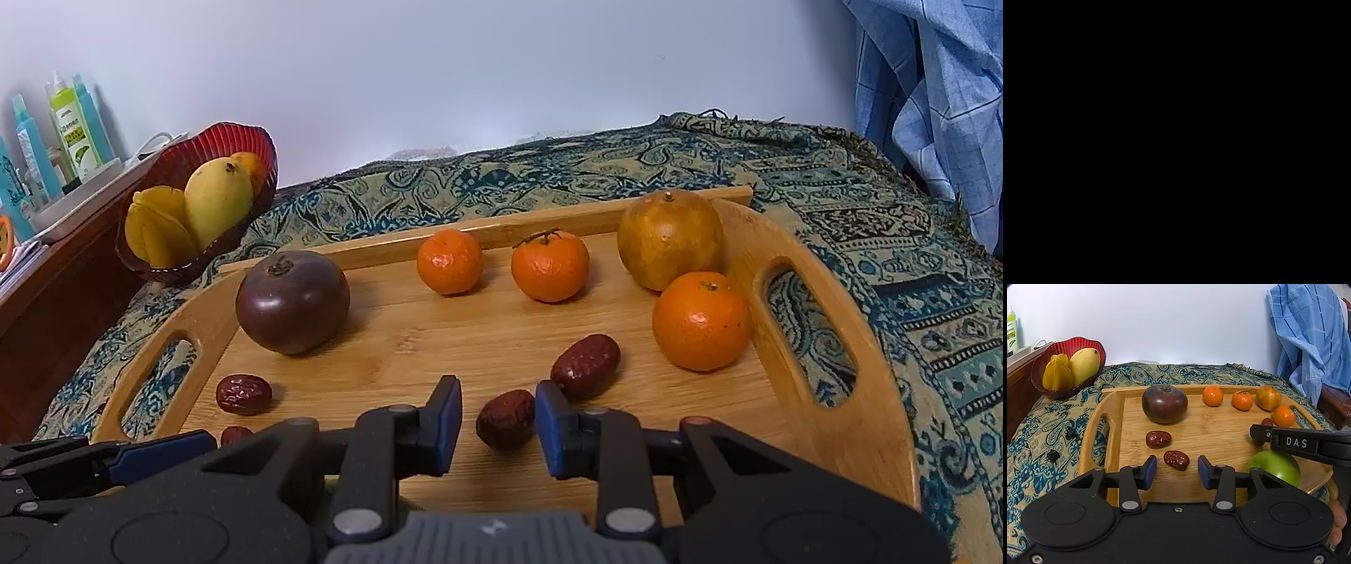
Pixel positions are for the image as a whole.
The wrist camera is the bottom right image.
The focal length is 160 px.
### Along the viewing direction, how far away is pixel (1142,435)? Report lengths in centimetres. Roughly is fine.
Around 21 cm

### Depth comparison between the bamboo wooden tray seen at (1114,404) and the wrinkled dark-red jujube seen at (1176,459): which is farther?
The bamboo wooden tray

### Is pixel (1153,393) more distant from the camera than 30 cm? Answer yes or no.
No

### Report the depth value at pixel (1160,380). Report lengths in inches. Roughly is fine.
Around 14 in

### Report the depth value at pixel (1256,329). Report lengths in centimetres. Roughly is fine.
Around 56 cm

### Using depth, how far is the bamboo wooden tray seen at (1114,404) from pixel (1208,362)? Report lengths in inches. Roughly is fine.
Around 19 in

